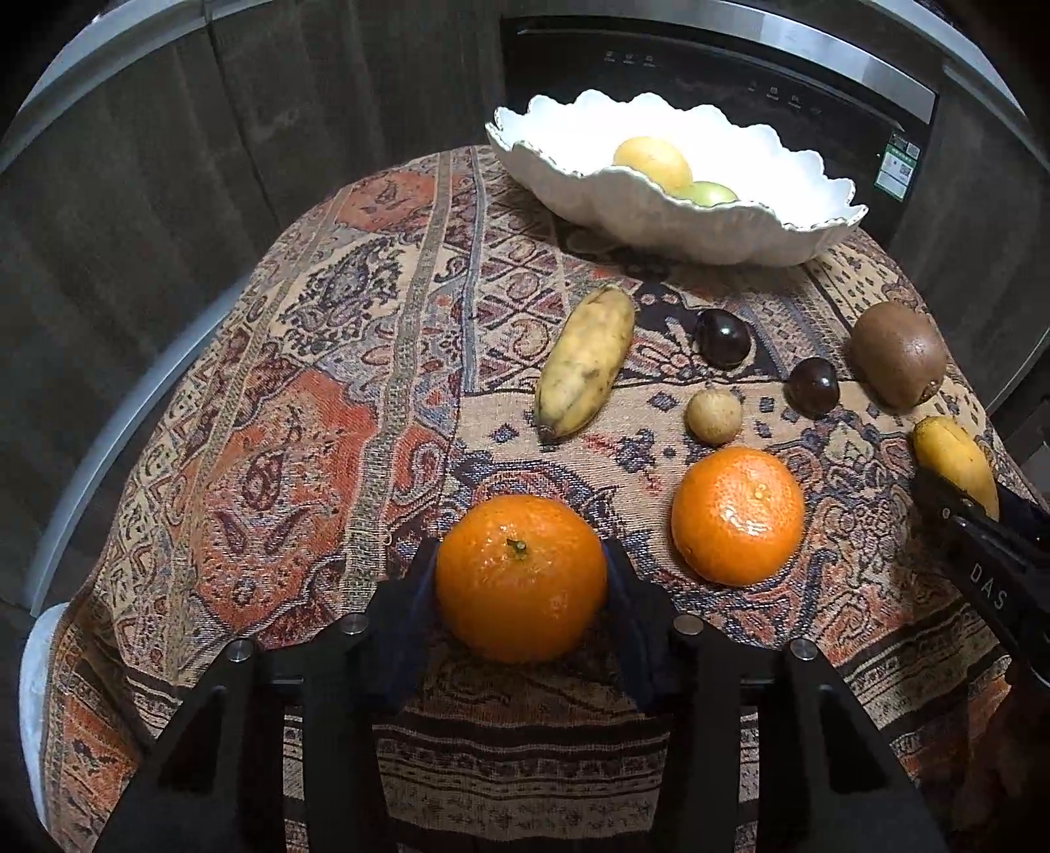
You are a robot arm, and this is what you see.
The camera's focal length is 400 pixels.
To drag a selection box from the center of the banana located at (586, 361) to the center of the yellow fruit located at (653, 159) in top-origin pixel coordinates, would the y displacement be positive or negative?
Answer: negative
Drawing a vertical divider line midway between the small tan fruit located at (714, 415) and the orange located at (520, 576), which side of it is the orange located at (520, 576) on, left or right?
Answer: left
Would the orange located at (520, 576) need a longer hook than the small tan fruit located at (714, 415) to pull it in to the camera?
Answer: no
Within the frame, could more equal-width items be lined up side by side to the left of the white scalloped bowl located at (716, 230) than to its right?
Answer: yes
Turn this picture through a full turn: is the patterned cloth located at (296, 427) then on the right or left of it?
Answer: left
